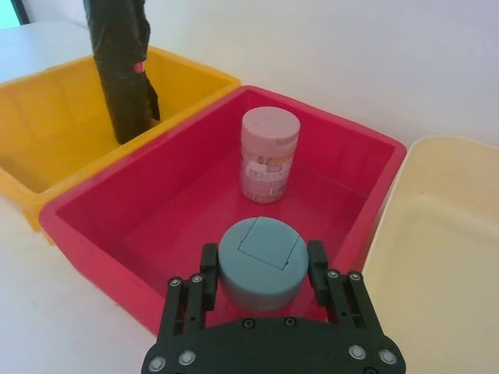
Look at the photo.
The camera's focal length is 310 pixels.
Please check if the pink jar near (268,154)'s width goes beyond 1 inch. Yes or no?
Yes.

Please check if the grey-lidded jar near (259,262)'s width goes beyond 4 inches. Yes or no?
No.

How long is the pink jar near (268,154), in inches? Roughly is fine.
Physically, the pink jar near (268,154) is about 4 inches in length.

